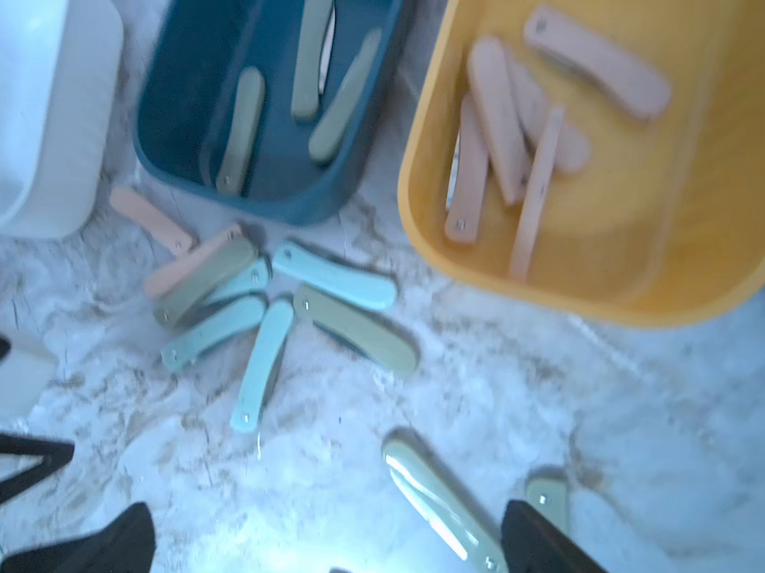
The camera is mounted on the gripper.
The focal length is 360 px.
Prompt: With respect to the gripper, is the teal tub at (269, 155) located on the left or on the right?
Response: left

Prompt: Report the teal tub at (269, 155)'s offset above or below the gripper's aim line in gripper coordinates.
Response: up 6.8 centimeters

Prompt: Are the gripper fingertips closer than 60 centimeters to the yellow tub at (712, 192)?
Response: yes

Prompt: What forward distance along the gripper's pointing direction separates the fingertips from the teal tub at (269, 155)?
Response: 24.9 centimeters

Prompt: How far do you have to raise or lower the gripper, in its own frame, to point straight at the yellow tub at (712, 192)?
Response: up 5.8 centimeters

